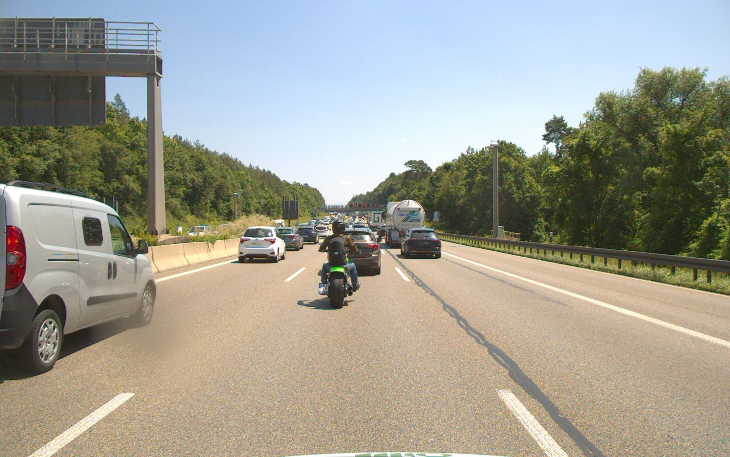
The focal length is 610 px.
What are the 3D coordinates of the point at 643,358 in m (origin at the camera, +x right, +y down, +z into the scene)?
(3.23, 1.51, 7.28)

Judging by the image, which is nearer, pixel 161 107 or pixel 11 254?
pixel 11 254

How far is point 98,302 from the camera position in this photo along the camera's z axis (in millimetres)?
7465

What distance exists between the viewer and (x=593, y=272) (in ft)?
71.1

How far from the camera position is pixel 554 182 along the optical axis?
53981 millimetres

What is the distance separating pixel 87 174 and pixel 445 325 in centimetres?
7196

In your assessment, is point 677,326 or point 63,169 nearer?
point 677,326

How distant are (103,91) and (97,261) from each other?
61.9 ft

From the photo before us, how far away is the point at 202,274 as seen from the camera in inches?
771

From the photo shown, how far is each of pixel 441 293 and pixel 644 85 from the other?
119 ft

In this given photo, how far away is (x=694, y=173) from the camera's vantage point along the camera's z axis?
122 feet

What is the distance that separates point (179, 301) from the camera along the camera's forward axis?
12635mm

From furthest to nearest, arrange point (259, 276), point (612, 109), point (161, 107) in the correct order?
1. point (612, 109)
2. point (161, 107)
3. point (259, 276)

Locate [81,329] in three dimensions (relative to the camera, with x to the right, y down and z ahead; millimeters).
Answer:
(-3458, 1188, 7347)

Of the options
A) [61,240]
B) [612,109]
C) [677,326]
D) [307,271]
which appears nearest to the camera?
[61,240]

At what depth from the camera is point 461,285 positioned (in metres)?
16.4

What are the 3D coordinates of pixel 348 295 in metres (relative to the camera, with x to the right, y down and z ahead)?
(-0.43, 1.31, 11.90)

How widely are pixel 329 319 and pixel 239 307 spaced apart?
2208 millimetres

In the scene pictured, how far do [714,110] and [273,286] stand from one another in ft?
105

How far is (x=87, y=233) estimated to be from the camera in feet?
24.1

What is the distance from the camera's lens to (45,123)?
944 inches

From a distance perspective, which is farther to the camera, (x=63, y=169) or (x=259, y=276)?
(x=63, y=169)

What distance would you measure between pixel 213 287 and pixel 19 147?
5816 centimetres
